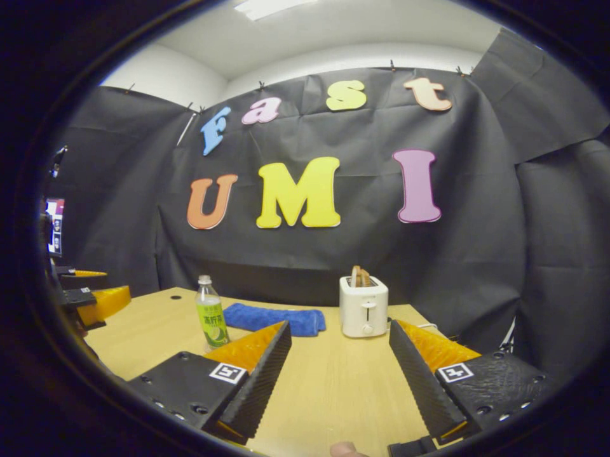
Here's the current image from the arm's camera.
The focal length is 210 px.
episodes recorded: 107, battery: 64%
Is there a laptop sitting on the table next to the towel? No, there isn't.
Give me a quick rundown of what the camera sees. A light wood table holds a bottle with a green label, a folded blue cloth and a white toaster with bread sticking out. Behind it, black sheeting hangs on the wall with colorful letters spelling "Fast UMI". Black and orange gripper fingers with square markers show in the foreground.
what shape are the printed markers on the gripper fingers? They're square.
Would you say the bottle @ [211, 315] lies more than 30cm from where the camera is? yes
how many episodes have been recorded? 107 episodes
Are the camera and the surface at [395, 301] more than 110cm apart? no
